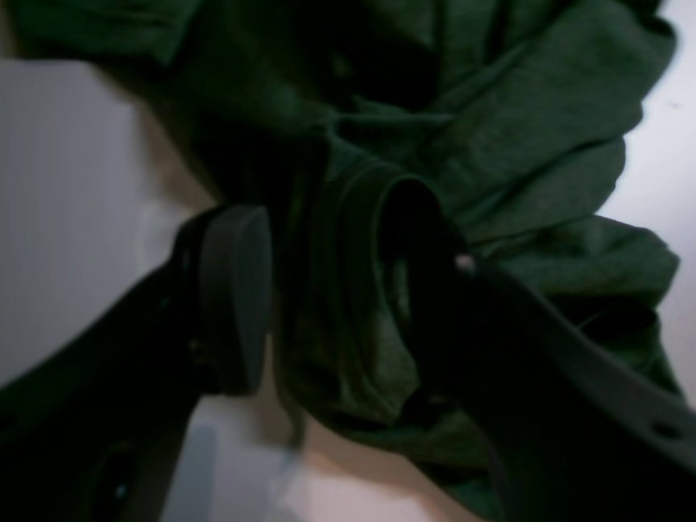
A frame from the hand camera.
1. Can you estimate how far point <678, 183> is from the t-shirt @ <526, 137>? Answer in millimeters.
131 mm
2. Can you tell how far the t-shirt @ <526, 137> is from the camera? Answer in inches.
6.7 in
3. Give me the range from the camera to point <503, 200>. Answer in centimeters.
17.8 cm
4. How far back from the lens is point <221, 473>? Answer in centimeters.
20.9 cm
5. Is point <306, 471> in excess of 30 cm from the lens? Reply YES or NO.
NO
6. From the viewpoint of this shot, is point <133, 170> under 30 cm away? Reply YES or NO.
YES
